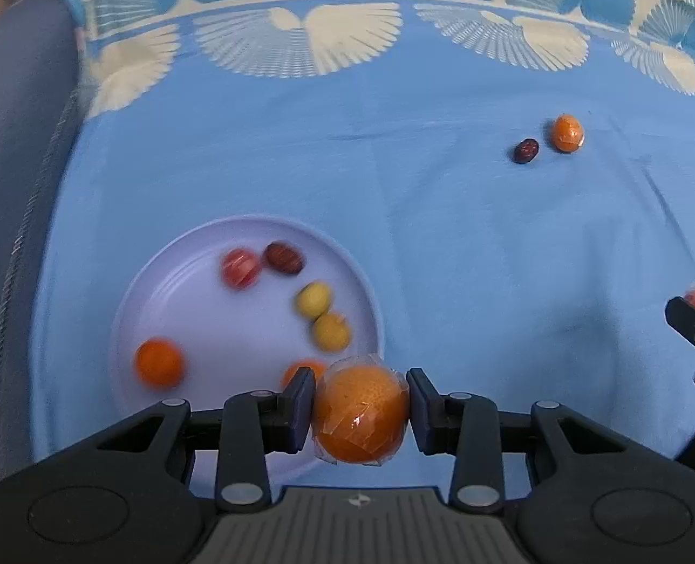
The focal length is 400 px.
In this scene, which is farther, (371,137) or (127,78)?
(127,78)

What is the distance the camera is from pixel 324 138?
1.229ft

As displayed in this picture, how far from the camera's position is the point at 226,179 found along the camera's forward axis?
1.171ft

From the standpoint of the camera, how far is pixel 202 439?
0.090 metres

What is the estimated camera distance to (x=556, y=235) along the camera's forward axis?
12.76 inches

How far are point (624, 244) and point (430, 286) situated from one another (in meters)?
0.203

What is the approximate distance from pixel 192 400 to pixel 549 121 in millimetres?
446

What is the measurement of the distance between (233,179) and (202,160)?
0.046m

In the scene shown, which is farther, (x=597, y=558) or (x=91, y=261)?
(x=91, y=261)

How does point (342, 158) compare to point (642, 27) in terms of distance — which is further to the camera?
point (642, 27)

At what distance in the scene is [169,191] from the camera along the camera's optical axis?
353mm

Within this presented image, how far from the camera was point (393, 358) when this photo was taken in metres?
0.284

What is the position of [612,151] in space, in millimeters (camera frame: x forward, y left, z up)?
(367, -300, 149)

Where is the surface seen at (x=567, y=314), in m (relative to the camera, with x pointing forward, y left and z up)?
(0.292, -0.180, -0.027)

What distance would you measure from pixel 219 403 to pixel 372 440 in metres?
0.187

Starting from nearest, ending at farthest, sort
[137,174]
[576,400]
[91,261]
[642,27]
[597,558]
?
[597,558] → [576,400] → [91,261] → [137,174] → [642,27]

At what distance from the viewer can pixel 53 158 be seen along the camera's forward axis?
0.345 metres

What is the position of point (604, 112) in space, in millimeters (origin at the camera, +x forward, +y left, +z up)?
(394, -320, 213)

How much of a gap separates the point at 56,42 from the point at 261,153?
33.0cm

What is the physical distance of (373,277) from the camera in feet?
1.025

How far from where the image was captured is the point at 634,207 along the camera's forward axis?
1.099 feet

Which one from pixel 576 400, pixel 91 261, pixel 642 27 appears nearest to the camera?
pixel 576 400

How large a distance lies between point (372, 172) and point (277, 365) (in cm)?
19.0
